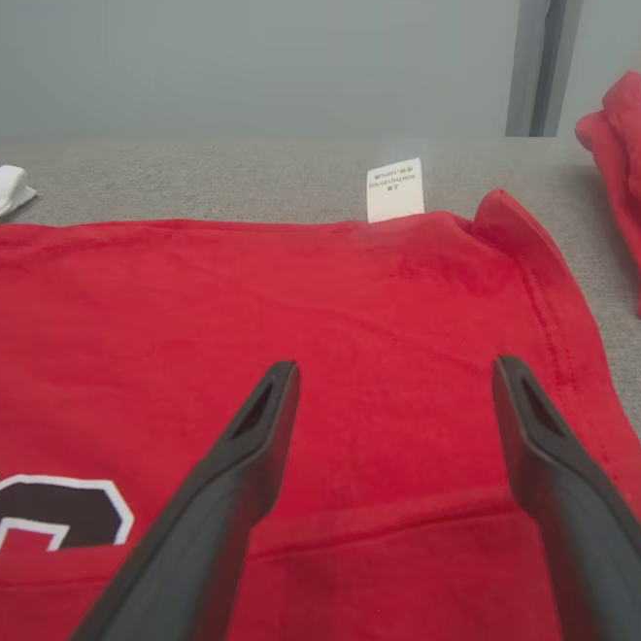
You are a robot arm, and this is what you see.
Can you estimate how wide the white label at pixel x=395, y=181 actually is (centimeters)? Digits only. 2.5
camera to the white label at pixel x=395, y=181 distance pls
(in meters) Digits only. 0.216
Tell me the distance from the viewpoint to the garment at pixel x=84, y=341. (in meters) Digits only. 0.172
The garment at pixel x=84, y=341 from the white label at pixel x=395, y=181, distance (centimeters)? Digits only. 14.1
